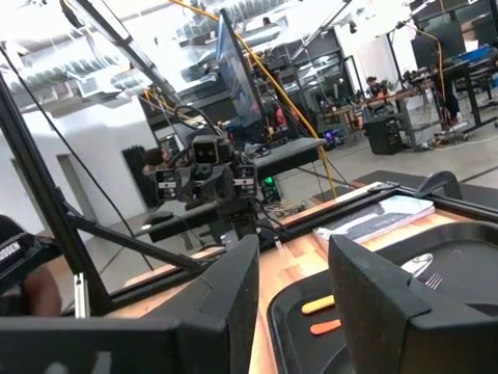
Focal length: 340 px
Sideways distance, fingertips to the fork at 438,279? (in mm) For the fork at 438,279: 217 millimeters to the right.
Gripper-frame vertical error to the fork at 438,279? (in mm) The up/down move of the end effector in its own frame that lines it up with the fork at 438,279 is 213 millimeters down.
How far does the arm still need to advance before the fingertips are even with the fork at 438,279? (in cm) 27.8 centimeters.
